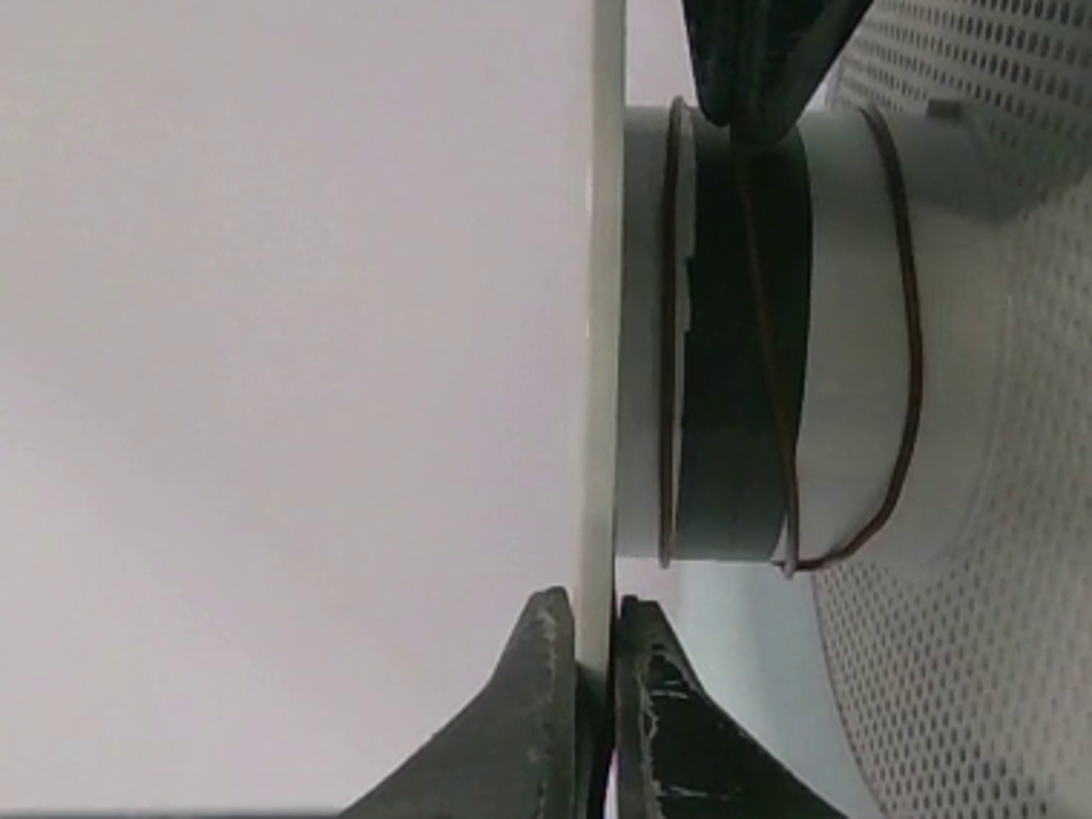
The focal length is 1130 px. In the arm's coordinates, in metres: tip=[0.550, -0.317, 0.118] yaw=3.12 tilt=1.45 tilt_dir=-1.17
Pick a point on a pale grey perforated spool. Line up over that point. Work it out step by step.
Pale grey perforated spool: pixel (1015, 671)
Going straight down, the gripper lands at: (1019, 624)
Error right in the picture ~ -0.002 m
Error up in the picture ~ -0.007 m
Picture right, in the arm's axes = (cos(yaw), sin(yaw)) = (cos(3.12), sin(3.12)) = (-1.000, 0.022)
Picture up, in the arm's axes = (-sin(yaw), cos(yaw)) = (-0.022, -1.000)
Move = error right * picture right + error up * picture up = -0.002 * (-1.000, 0.022) + (-0.007) * (-0.022, -1.000) = (0.002, 0.007) m
Target = tip + move = (0.550, -0.317) + (0.002, 0.007) = (0.552, -0.310) m
Distance to move = sqrt(0.002**2 + 0.007**2) = 0.007 m
Lined up already (within 0.02 m)? 0.007 < 0.02, so yes
